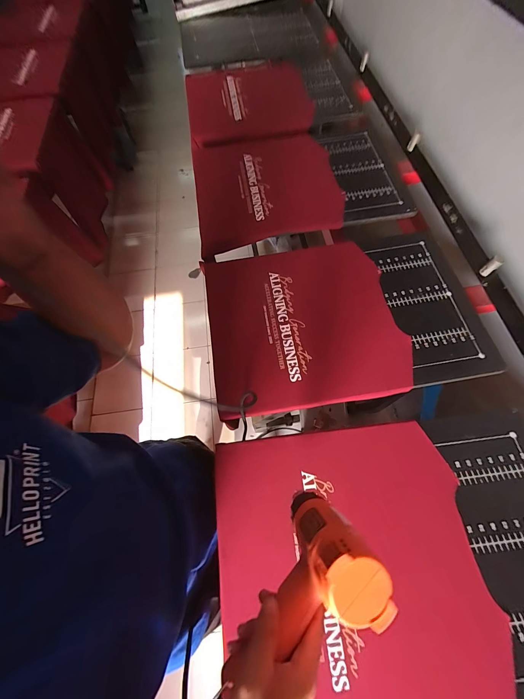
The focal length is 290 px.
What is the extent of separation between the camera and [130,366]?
5.441ft

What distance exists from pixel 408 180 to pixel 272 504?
102.7 cm

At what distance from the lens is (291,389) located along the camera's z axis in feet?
1.970

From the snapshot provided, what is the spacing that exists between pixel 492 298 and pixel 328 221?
458 millimetres

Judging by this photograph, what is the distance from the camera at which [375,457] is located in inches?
21.15

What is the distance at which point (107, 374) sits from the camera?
5.277 feet

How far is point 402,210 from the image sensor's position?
0.826 m

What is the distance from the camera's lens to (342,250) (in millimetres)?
726

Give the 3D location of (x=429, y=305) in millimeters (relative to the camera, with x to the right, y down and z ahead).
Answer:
(392, -103, 676)

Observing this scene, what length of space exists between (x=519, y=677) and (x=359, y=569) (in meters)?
0.425

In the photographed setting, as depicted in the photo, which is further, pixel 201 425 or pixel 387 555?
pixel 201 425

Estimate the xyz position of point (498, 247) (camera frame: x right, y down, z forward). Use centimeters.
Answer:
(64.9, -28.0, 79.1)

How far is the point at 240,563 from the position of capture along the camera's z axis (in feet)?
1.605

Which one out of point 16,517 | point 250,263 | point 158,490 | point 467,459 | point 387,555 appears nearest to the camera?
point 16,517

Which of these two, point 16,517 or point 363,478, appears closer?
point 16,517

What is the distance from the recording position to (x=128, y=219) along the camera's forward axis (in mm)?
2366

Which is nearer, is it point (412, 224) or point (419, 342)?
point (419, 342)

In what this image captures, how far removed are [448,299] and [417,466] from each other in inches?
15.46

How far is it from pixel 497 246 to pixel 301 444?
2.545 feet

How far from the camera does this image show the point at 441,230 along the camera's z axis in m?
0.790

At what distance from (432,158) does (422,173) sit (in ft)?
0.178

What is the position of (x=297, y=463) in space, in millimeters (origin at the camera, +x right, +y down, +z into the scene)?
(66, 213, 540)

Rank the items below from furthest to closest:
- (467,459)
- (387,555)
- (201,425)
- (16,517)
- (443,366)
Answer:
(201,425) > (443,366) > (467,459) > (387,555) > (16,517)
